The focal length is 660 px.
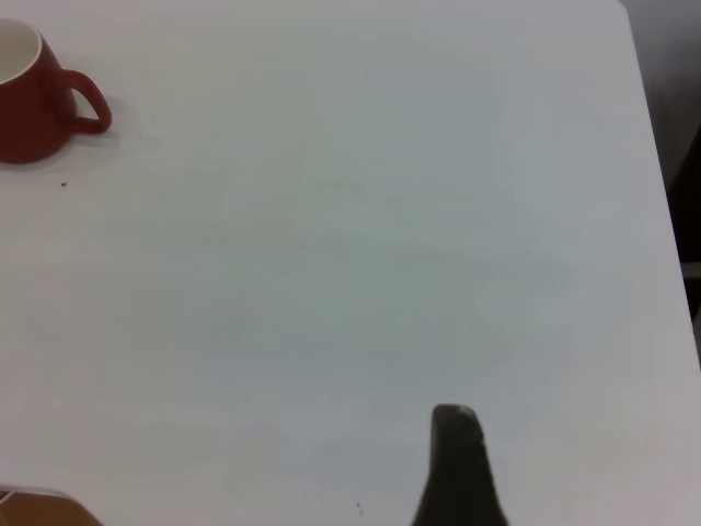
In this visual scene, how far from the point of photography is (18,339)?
0.481 metres

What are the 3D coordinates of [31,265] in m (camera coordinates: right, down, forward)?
(-0.238, -0.002, 0.510)

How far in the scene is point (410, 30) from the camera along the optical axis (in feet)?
2.124

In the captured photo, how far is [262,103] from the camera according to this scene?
596 millimetres

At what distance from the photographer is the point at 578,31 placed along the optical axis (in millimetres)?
654

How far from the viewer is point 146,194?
54.5 centimetres

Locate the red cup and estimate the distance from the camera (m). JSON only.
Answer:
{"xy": [27, 104], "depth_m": 0.501}

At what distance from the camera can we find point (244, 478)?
43.9 cm

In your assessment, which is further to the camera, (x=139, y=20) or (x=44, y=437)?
(x=139, y=20)

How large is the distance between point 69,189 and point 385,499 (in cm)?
34.7

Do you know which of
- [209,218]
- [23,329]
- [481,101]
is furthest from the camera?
[481,101]

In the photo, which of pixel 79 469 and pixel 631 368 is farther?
pixel 631 368

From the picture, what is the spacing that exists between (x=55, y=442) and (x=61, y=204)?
0.193 metres

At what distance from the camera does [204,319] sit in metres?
0.493

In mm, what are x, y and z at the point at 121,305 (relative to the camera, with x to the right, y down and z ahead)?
(-166, 27, 497)

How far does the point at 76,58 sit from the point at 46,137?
11.7 centimetres

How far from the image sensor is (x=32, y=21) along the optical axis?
0.636m

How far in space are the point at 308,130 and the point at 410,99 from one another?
99 millimetres
